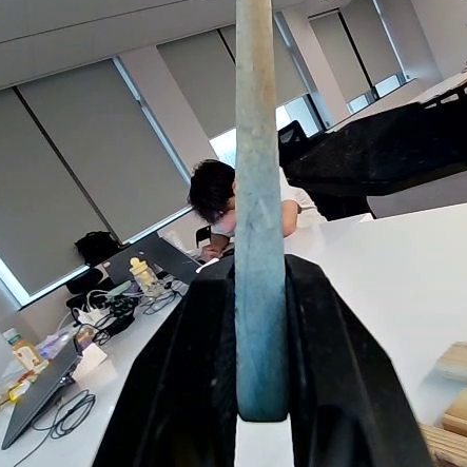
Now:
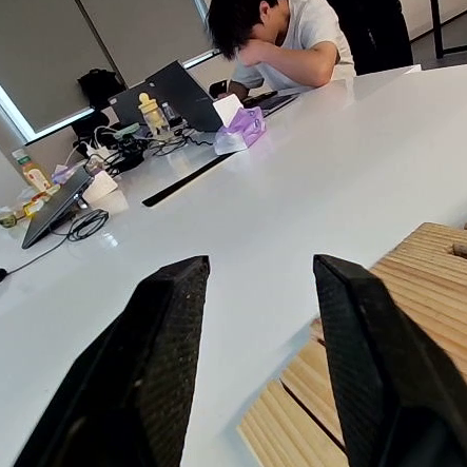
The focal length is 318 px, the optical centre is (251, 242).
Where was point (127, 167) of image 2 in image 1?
[117, 329]
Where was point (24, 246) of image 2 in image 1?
[4, 445]
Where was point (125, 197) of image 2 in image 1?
[114, 366]
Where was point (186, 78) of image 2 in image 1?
[172, 248]
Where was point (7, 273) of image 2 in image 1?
out of view
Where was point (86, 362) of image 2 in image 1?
on the gripper
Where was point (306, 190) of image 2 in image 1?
hidden
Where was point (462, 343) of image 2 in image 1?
out of view
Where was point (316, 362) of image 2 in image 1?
out of view
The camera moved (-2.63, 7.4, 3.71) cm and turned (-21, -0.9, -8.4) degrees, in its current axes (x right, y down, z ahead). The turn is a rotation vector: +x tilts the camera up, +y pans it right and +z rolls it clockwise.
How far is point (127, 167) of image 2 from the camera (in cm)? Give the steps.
Match in image 1: (117, 329)
Lens distortion: small
Corrected for the turn = (117, 329) rotated by (21, 0.9, 8.4) degrees = (123, 191)
Parallax in y = 191 - 167 = 24 px
Pixels from centre = 191 - 242 = -51 px
Depth = (focal length * move down - pixels from centre * move ahead) / parallax = (318 * 7.4 - (-51) * 3.71) / 24 = (2353.2 - (-189.21)) / 24 = 2542.41 / 24 = 105.9 cm
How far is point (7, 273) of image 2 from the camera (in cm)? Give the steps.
Match in image 1: out of view, so can't triangulate
Depth by eye ≈ 65.8 cm
